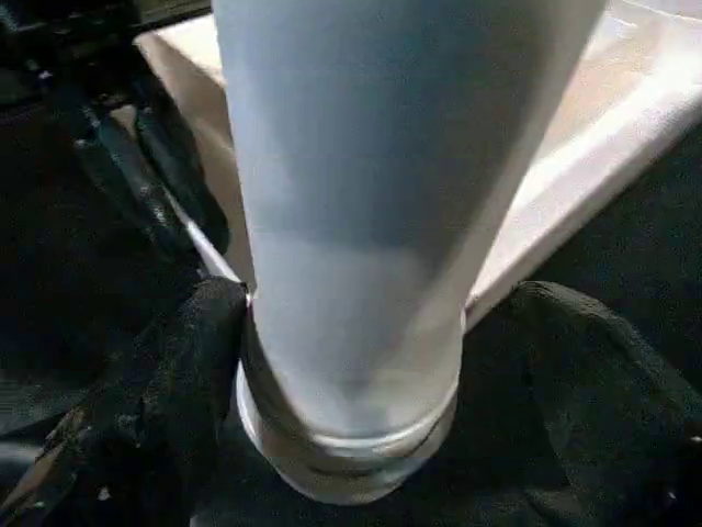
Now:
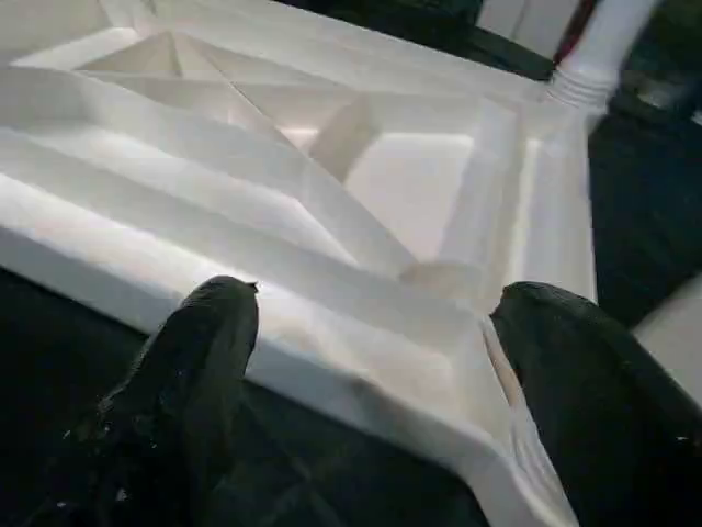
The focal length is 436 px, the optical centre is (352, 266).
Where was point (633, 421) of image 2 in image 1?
on the gripper
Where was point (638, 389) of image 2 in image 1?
on the gripper
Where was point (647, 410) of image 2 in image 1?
on the gripper
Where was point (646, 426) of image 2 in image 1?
on the gripper
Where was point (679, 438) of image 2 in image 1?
on the gripper
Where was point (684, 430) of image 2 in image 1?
on the gripper
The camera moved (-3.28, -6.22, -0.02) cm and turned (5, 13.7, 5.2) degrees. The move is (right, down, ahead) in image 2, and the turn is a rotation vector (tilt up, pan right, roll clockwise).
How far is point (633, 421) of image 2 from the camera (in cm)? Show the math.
Same point in image 1: it moves with the camera, so can't triangulate
Depth ≈ 6.3 cm
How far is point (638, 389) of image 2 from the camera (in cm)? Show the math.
Same point in image 1: it moves with the camera, so can't triangulate
Depth ≈ 6.3 cm
